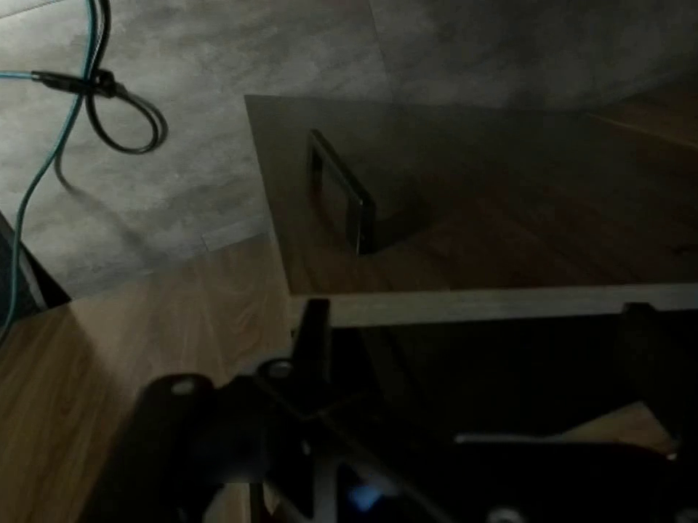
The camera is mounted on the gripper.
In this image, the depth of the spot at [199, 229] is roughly 105 cm.
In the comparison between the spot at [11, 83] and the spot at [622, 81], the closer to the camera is the spot at [11, 83].
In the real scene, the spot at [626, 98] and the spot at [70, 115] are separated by 106 cm, point to point.
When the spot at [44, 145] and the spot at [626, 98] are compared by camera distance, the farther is the spot at [626, 98].
